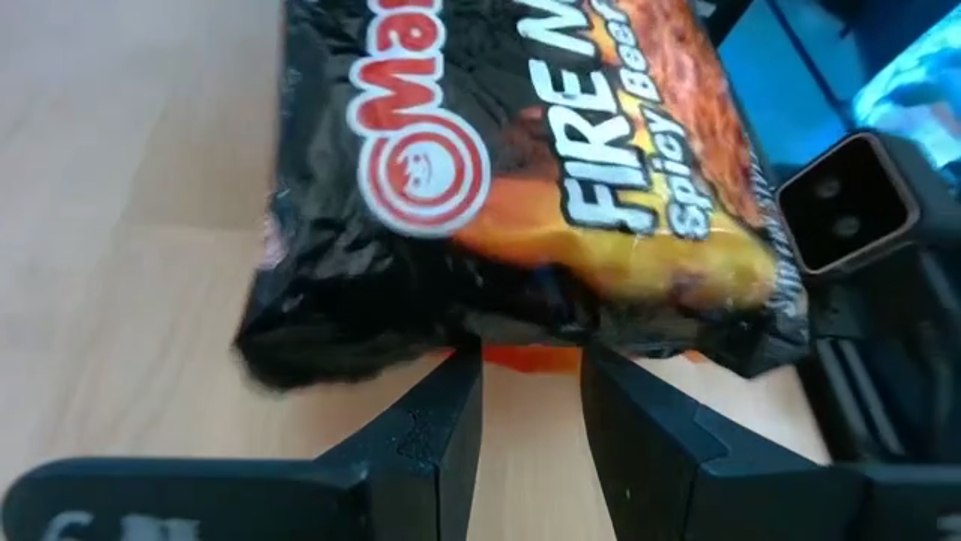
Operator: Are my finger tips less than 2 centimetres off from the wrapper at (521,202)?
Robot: No
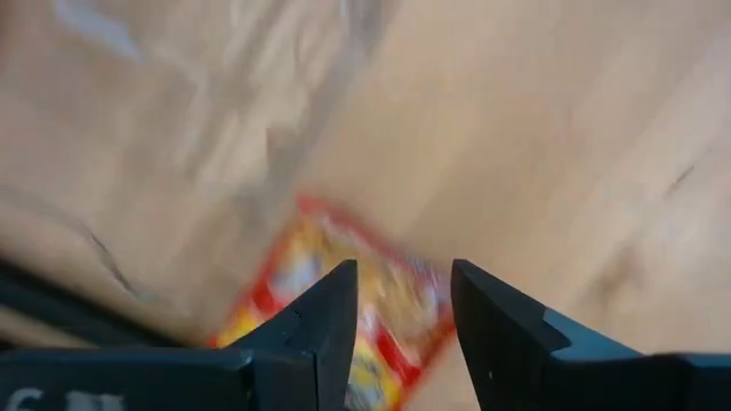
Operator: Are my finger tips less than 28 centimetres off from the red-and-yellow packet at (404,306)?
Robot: Yes
